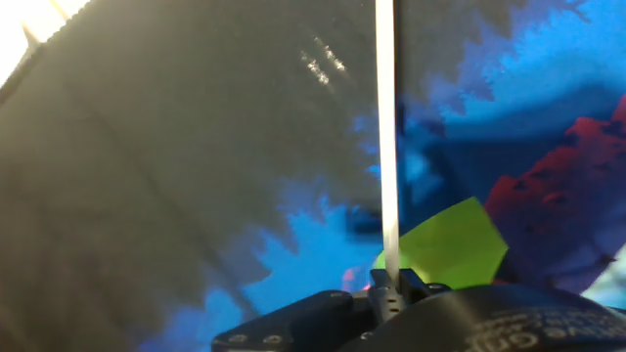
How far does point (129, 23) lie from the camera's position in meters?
0.386

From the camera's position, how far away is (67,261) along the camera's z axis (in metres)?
0.431

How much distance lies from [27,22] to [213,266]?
10.85 inches

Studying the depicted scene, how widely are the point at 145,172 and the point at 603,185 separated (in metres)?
0.404

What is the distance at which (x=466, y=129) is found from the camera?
1.240ft

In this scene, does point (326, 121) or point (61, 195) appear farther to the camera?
point (61, 195)

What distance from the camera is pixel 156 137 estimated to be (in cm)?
40.2

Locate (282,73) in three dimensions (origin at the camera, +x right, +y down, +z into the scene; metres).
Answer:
(-0.032, -0.090, 0.382)

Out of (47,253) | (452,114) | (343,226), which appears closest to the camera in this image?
(452,114)

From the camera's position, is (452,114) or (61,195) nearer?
(452,114)

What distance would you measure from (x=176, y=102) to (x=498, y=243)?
31.1 cm

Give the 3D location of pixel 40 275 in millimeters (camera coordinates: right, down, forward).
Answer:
(-274, 96, 436)

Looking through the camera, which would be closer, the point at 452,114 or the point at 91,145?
the point at 452,114

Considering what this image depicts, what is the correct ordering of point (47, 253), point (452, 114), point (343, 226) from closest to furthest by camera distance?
point (452, 114) → point (343, 226) → point (47, 253)

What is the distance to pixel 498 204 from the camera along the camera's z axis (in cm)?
38.8

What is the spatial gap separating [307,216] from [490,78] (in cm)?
19.6

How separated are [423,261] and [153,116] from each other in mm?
275

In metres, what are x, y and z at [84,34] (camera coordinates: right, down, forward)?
(-0.207, -0.126, 0.391)

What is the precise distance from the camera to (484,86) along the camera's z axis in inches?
14.57

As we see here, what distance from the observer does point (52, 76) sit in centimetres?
40.1

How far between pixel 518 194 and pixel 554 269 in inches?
3.03

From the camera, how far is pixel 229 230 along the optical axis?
41.3cm

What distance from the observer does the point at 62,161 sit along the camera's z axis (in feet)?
1.358
